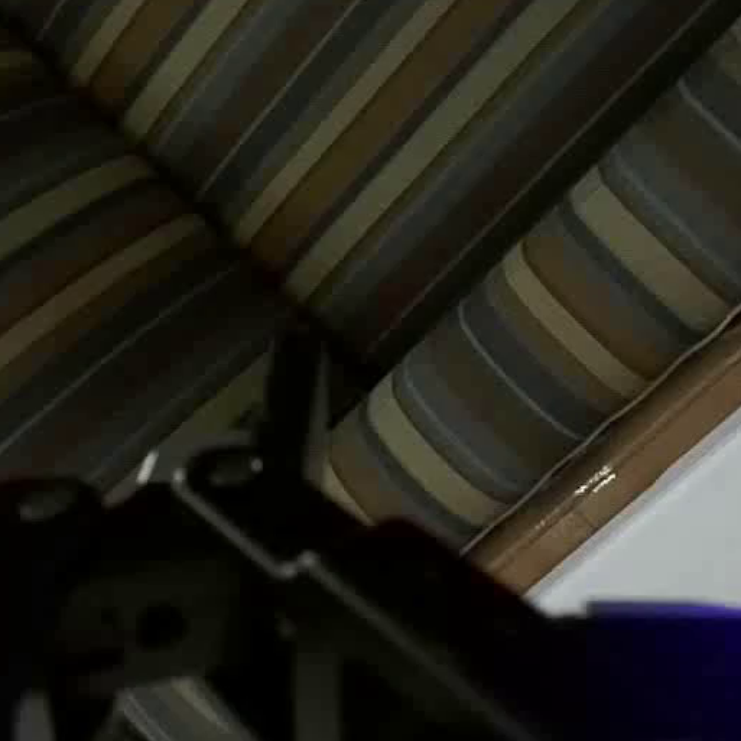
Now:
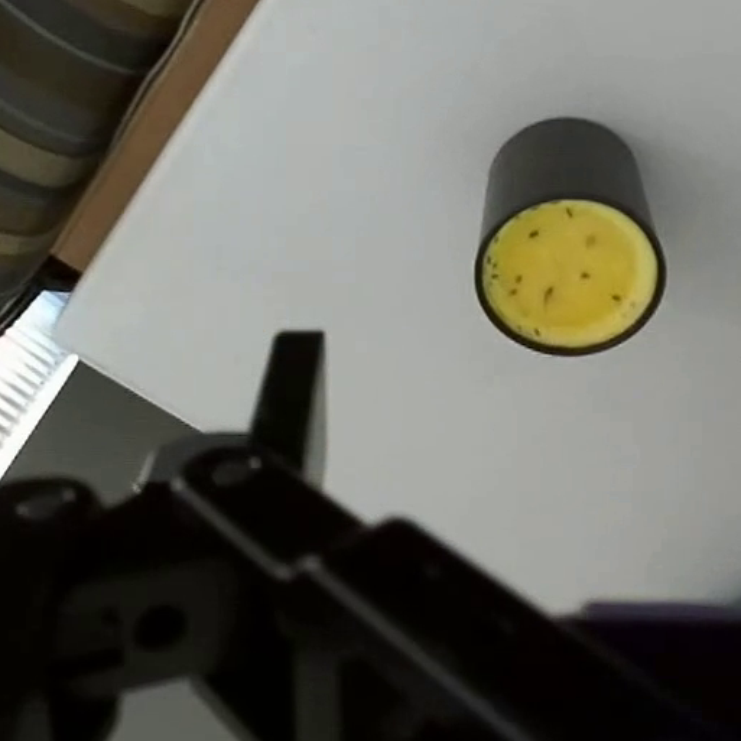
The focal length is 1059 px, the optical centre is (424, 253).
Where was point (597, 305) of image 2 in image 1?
out of view
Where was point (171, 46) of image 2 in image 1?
hidden
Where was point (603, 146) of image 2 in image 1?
out of view
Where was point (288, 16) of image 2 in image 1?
hidden
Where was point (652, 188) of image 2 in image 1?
out of view
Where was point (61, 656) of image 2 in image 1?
on the gripper
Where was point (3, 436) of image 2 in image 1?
out of view
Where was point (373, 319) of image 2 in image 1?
out of view
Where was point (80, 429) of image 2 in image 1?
out of view
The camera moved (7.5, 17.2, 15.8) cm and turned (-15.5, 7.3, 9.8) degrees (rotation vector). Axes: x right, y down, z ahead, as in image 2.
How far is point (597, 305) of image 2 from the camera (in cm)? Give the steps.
Match in image 1: out of view, so can't triangulate
Depth: about 51.8 cm
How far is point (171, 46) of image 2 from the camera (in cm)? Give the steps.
Match in image 1: hidden, so can't triangulate
Depth: about 63.7 cm
